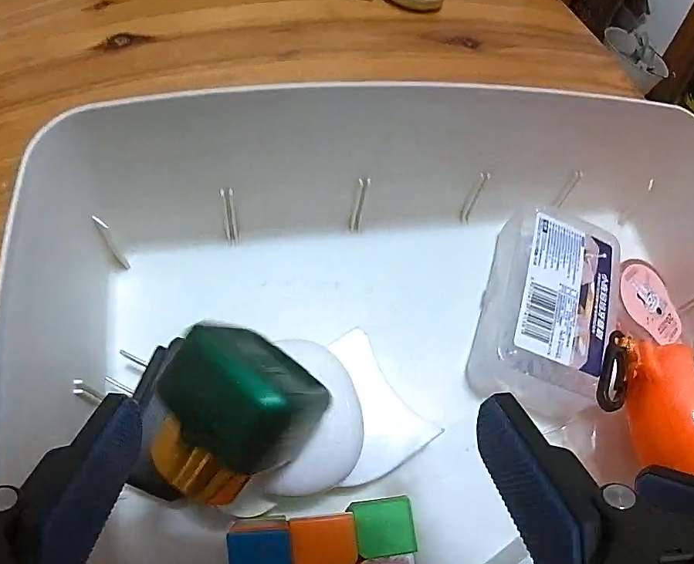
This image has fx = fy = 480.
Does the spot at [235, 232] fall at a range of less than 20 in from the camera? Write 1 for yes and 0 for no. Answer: 1
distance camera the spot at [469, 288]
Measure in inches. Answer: 8.7 in
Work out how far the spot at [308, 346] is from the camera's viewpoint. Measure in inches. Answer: 6.3 in
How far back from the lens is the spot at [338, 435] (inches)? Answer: 5.9 in
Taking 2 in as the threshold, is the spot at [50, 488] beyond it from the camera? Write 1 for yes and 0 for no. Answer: 1
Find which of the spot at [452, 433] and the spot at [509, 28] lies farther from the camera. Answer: The spot at [509, 28]
